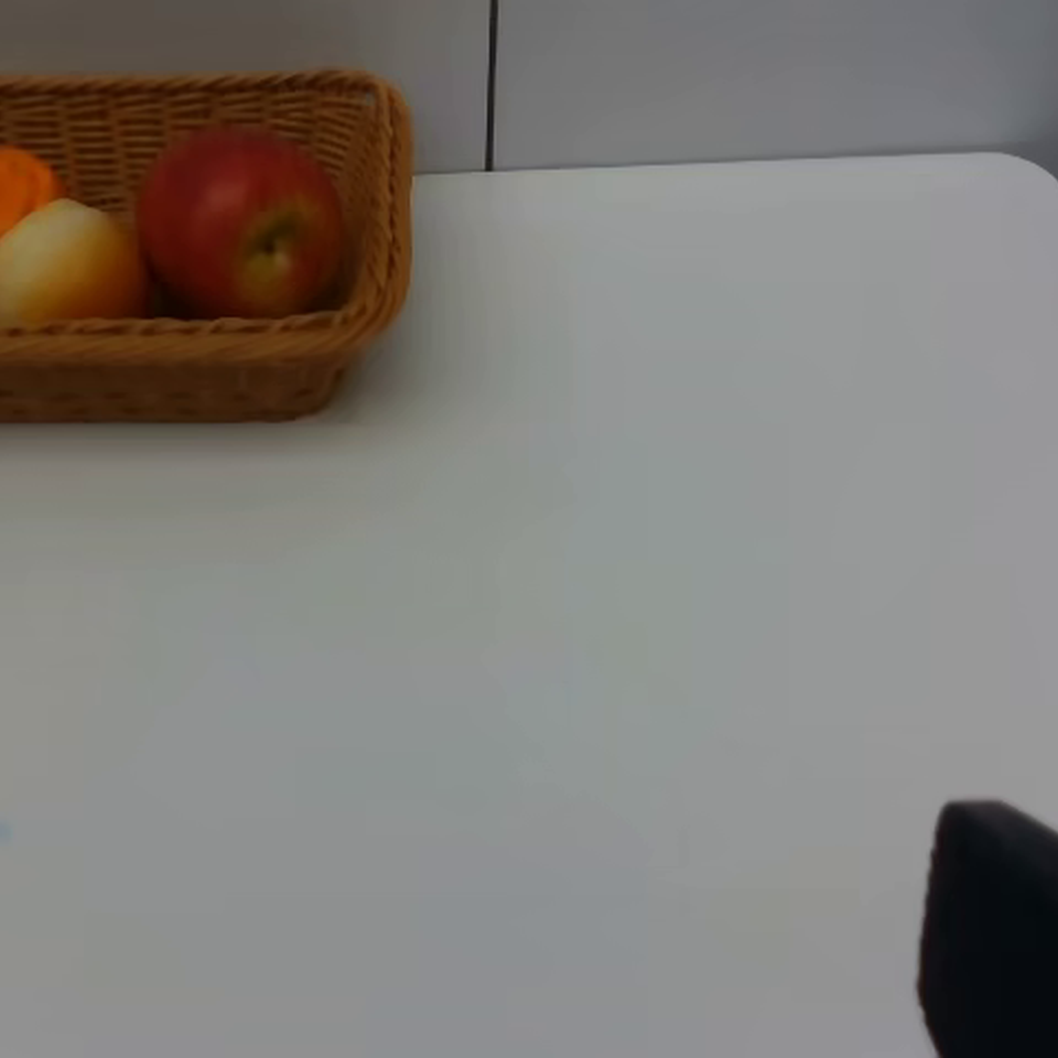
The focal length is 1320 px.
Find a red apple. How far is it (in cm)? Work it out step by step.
Position in the image: (245, 221)
Opposite edges: (137, 222), (342, 222)
Size in the image = 342 − 137 = 205 px
Actual size ≈ 8.4 cm
Depth = focal length × actual size / size in the image = 1320 × 8.4 / 205 = 54.1 cm
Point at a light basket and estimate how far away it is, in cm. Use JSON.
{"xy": [82, 364], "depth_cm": 50.0}
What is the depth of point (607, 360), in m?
0.583
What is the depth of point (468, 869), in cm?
41.6
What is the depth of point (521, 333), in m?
0.597
